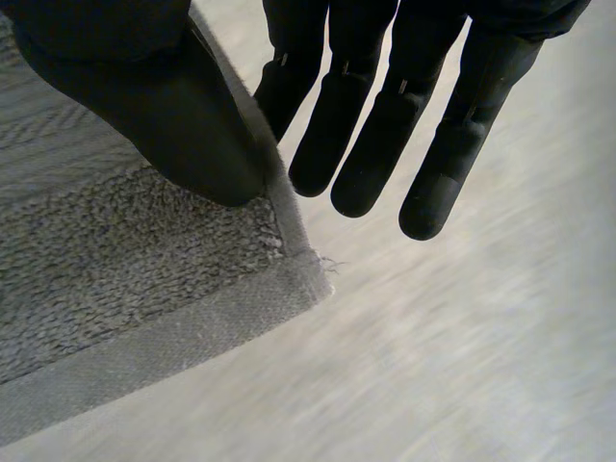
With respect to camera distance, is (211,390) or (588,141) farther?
(588,141)

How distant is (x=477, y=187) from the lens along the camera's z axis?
729 mm

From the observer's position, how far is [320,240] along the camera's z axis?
609 millimetres

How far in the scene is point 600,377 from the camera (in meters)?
0.889

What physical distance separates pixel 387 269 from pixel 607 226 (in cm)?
61.7

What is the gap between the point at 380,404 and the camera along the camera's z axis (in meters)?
0.664

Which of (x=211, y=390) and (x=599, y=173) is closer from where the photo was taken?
(x=211, y=390)

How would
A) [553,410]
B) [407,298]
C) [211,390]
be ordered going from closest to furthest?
1. [211,390]
2. [407,298]
3. [553,410]

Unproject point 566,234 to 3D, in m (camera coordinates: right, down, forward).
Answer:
(0.578, 0.014, 0.830)

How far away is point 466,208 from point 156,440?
2.113ft

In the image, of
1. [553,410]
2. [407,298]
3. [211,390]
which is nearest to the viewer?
[211,390]

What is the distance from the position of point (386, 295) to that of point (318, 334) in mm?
140

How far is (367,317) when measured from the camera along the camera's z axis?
0.646 metres

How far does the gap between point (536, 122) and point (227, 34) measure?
2.118 feet

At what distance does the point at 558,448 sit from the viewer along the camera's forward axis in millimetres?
845

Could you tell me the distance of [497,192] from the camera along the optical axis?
2.456 feet

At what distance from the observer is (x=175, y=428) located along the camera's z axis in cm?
53.6

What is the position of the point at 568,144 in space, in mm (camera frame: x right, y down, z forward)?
(578, -182, 824)

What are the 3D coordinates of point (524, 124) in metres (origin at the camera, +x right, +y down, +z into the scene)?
(0.451, -0.212, 0.773)

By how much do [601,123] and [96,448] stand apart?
115.2 centimetres

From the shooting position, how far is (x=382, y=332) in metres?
0.659

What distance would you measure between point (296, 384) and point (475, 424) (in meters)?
0.411

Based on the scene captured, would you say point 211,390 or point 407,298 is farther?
point 407,298
